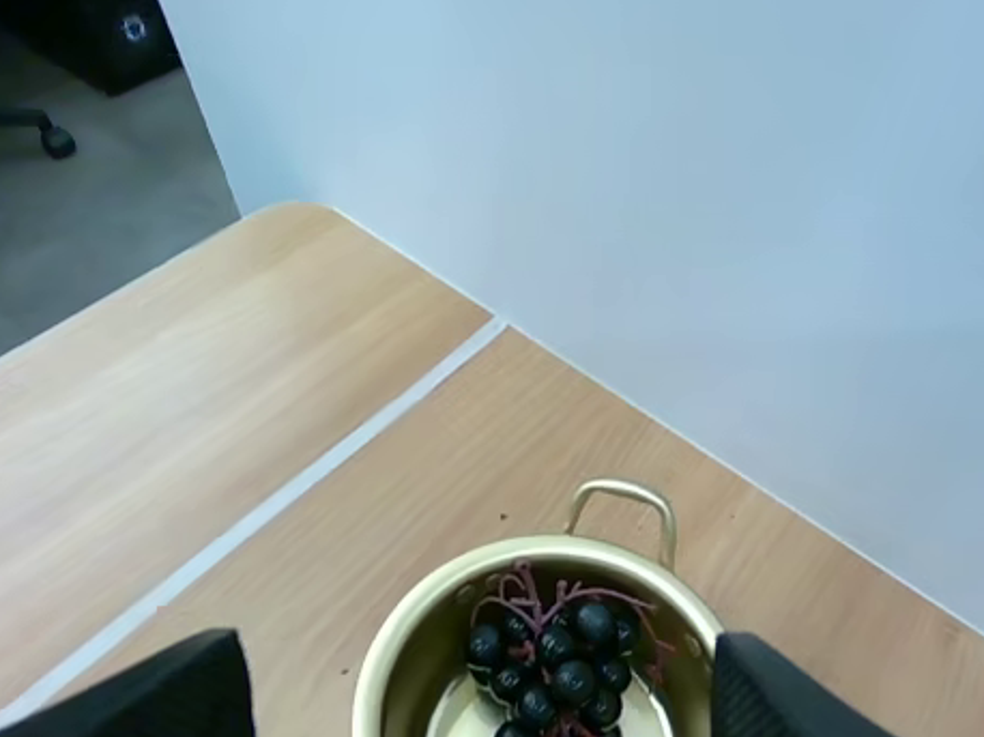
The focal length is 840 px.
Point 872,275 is 18 centimeters above the table.
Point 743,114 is 22 centimeters above the table.
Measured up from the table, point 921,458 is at 10 centimeters.
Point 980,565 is 5 centimeters above the table.
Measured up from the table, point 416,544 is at 0 centimeters.
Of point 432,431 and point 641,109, point 432,431 is lower.
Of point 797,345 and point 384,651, point 384,651 is lower.
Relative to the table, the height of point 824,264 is 17 centimeters.
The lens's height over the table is 42 centimeters.
